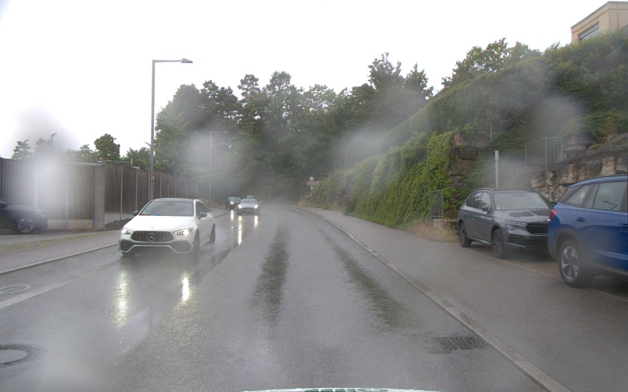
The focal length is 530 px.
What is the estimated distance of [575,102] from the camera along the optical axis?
699 inches

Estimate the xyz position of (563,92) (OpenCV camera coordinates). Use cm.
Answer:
(827, -323, 1785)

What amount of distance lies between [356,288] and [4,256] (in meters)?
8.74

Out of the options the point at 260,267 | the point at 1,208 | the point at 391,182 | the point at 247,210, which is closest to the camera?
the point at 260,267

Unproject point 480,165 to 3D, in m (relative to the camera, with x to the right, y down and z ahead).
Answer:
(5.71, -0.94, 18.67)

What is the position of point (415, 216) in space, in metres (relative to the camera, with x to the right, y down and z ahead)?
(3.78, 0.87, 20.71)

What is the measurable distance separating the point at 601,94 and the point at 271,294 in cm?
1480

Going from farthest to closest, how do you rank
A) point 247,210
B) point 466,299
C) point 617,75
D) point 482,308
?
point 247,210 → point 617,75 → point 466,299 → point 482,308

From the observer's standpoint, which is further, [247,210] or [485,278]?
[247,210]

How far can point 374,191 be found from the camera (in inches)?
1169

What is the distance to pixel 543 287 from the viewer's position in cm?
824

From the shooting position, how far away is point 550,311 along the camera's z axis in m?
6.74

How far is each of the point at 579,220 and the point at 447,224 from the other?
349 inches

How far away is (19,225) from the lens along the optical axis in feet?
67.7

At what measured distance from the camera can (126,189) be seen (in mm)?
28677

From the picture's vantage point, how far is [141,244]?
44.0 feet

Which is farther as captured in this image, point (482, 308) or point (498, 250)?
point (498, 250)

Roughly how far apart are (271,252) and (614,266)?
29.7 feet

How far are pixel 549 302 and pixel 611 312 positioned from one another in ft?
2.81

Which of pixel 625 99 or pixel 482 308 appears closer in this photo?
pixel 482 308

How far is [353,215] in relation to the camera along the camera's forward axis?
34007 mm

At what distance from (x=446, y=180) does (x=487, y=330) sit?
524 inches

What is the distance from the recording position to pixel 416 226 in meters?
19.6
